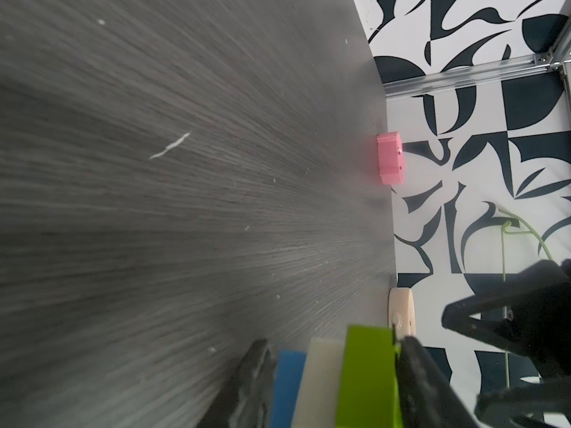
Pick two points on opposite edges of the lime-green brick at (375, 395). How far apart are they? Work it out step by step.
Actual size ≈ 1.8 cm
Edge pixels: (339, 399), (397, 393)
Size in pixels = √((397 - 339)² + (399 - 393)²) = 58 px
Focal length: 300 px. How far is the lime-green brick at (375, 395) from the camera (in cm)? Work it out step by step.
Depth = focal length · actual size / size in pixels = 300 · 1.8 / 58 = 9.3 cm
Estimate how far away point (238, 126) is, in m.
0.17
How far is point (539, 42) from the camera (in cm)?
69.9
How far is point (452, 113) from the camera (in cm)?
80.5
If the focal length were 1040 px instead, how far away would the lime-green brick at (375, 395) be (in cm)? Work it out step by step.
Depth = focal length · actual size / size in pixels = 1040 · 1.8 / 58 = 32.3 cm
